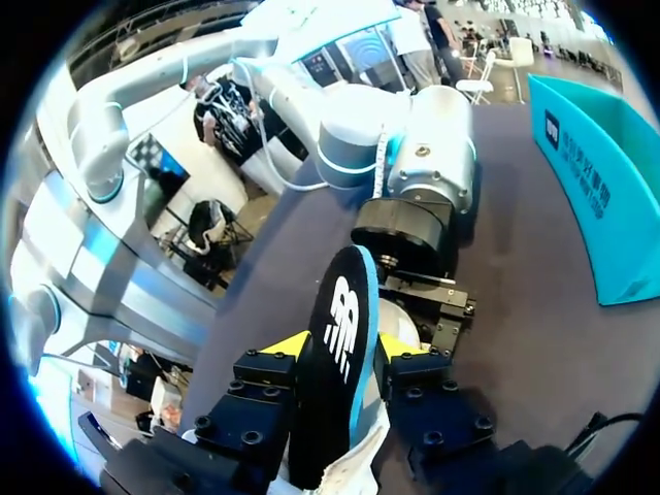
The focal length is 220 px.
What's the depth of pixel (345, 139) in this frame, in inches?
9.2 inches
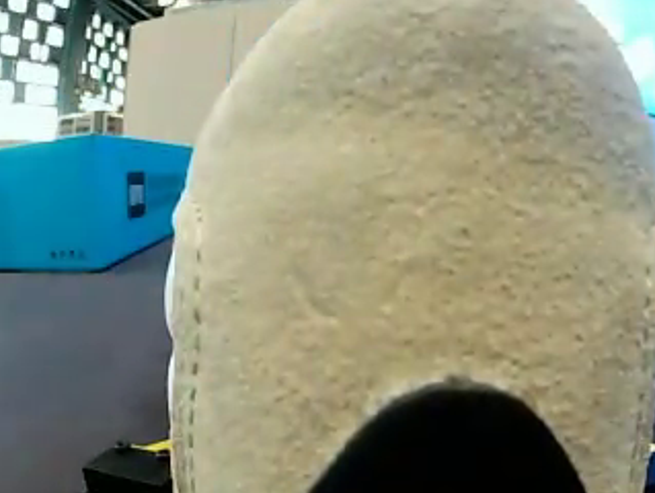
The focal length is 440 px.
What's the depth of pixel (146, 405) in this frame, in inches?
6.9 inches
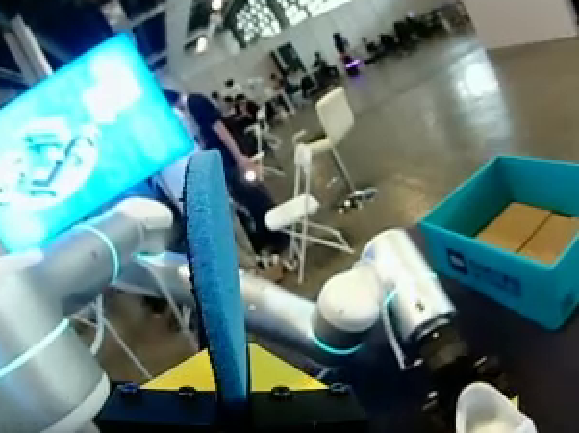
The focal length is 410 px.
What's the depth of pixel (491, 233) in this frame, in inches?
35.0 inches
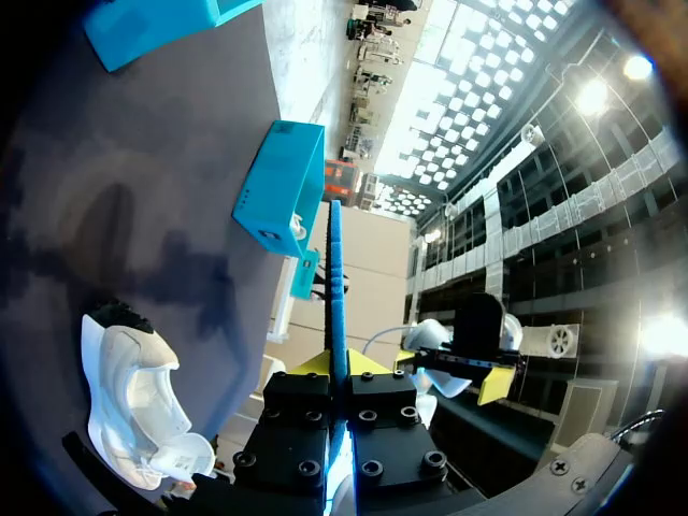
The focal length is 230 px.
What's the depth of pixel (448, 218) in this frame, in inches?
271.8 inches
